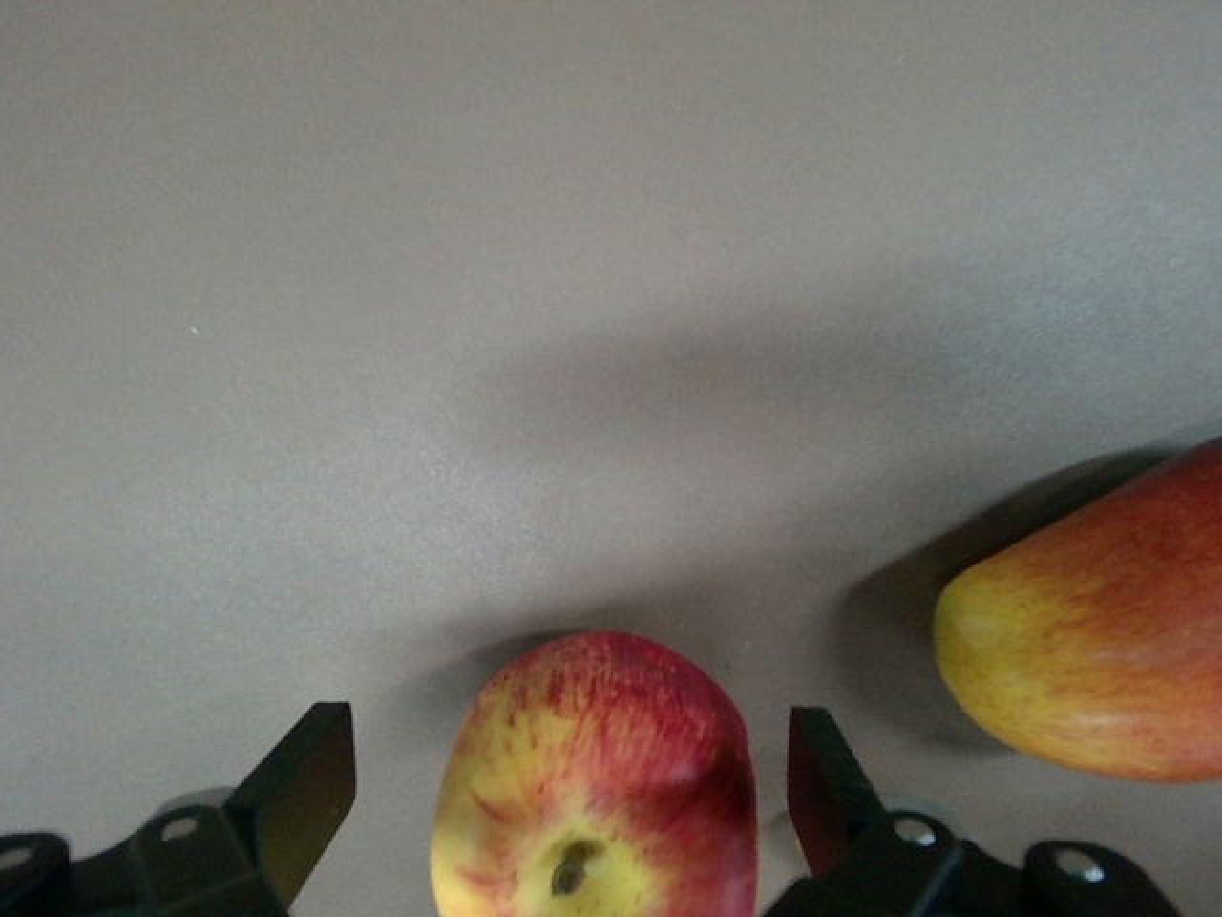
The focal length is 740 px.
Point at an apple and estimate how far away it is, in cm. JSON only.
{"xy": [600, 782], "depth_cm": 13.8}
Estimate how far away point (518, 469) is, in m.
0.20
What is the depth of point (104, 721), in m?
0.21
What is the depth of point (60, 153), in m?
0.20
